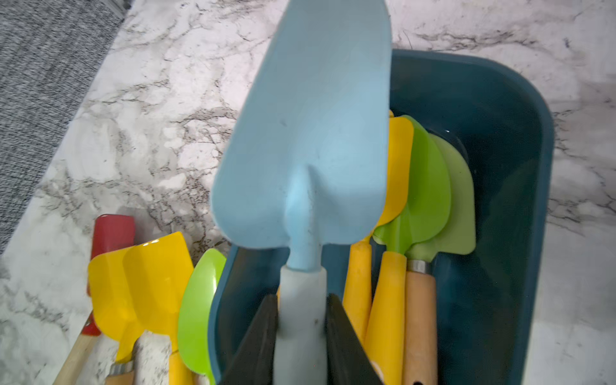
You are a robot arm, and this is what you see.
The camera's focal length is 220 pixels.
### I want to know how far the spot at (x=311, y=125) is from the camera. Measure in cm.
8.1 centimeters

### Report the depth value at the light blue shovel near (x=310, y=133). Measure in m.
0.081 meters

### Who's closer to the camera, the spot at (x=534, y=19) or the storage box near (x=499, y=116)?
the storage box near (x=499, y=116)

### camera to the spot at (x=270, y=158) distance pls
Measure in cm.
8.0 centimeters

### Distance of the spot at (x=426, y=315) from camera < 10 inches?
yes

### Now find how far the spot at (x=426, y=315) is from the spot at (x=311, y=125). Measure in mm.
146 millimeters

